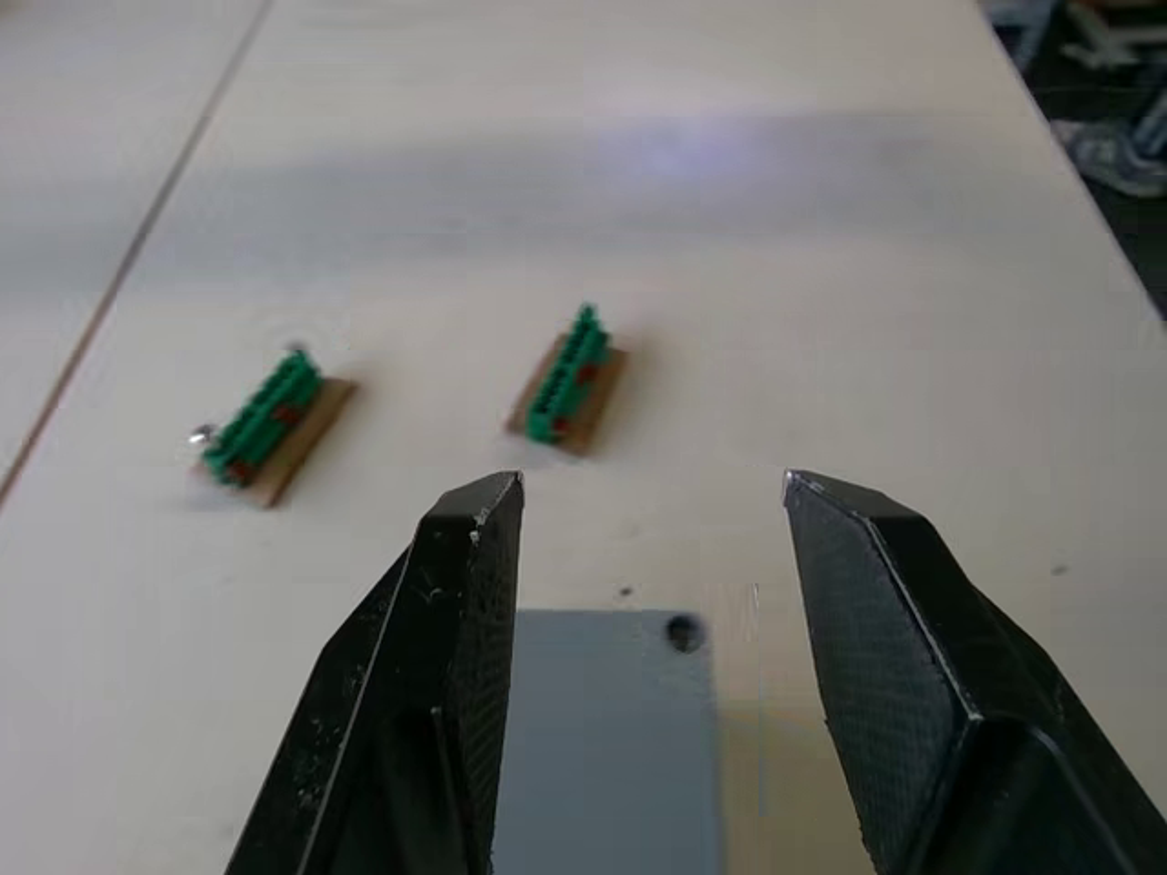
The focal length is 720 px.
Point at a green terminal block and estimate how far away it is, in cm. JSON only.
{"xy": [241, 447], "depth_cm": 21.6}
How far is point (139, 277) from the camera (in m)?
0.283
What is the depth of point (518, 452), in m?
0.226
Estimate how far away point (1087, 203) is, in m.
0.287
